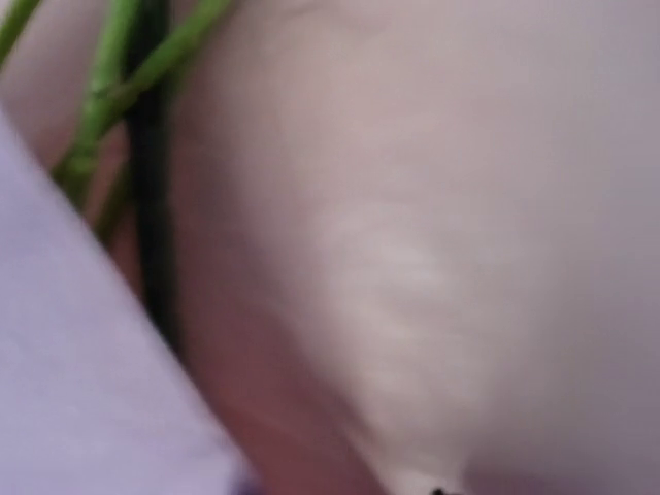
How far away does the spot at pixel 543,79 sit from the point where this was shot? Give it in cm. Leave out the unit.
10.2
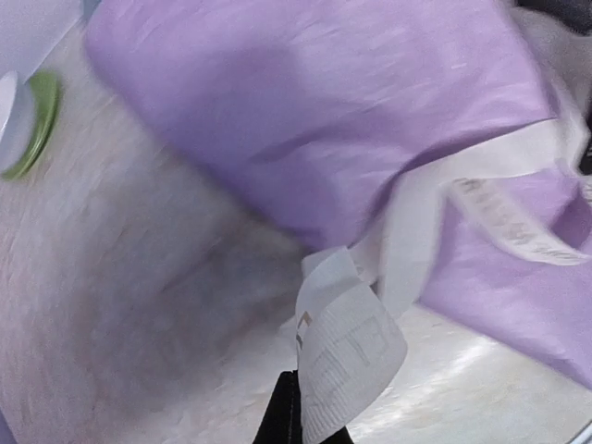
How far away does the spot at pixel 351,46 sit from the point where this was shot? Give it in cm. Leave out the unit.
14.4
